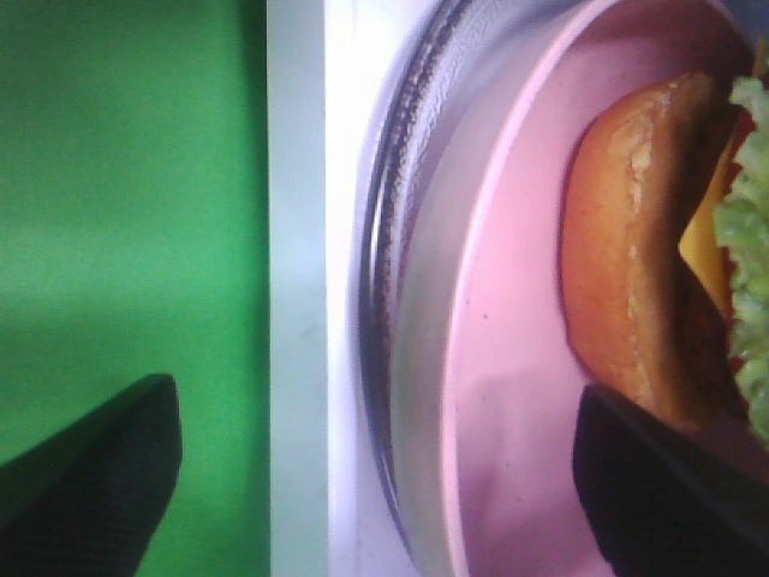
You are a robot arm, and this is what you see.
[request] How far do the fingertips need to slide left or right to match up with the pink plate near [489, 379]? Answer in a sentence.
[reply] The left-right offset of the pink plate with respect to the end effector is 1.1 inches to the right.
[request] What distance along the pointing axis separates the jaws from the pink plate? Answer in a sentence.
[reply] Looking down the gripper's axis, the fingertips are behind the pink plate by 1.3 inches.
